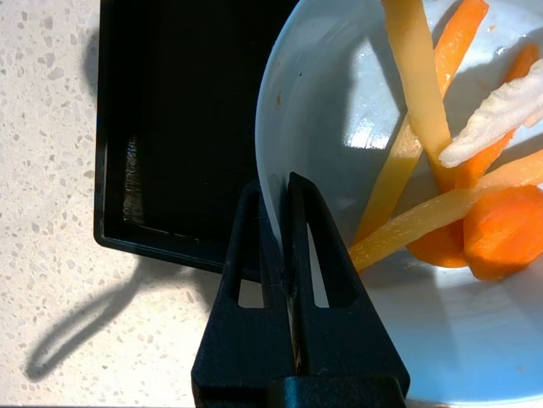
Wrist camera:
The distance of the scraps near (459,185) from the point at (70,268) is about 17.3 centimetres.
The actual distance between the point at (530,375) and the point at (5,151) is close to 21.7 centimetres.
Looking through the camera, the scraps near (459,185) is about 13.2 centimetres away.
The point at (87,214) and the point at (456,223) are 15.2 centimetres apart.
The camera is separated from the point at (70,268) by 18.3 centimetres.
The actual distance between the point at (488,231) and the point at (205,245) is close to 10.4 centimetres.
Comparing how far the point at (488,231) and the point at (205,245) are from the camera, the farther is the point at (205,245).
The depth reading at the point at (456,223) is 13.6 centimetres.
